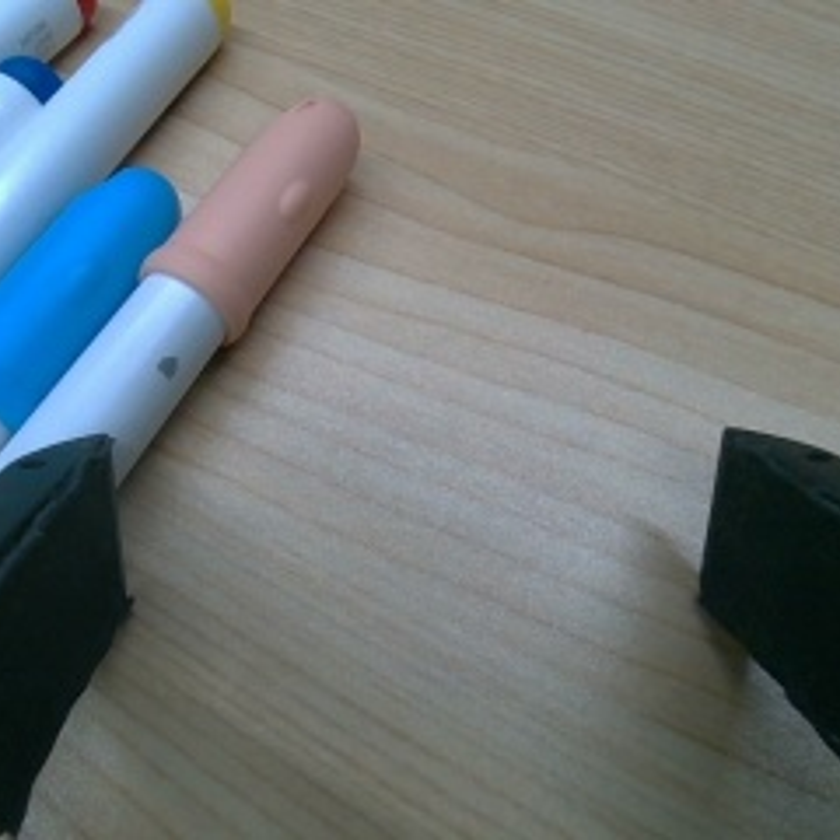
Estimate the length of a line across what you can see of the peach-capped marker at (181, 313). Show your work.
Real size ~ 1.3 cm
Edges: (143, 284), (217, 341)
Size in the image = sqrt((217 - 143)**2 + (341 - 284)**2) = 93 px
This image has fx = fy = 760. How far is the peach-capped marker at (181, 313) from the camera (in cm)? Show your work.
Depth = focal length * real size / size in the image = 760 * 1.3 / 93 = 10.6 cm
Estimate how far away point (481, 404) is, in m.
0.115
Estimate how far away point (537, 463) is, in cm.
11.1
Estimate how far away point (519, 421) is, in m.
0.114
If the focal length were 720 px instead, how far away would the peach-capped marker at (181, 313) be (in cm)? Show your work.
Depth = focal length * real size / size in the image = 720 * 1.3 / 93 = 10.1 cm
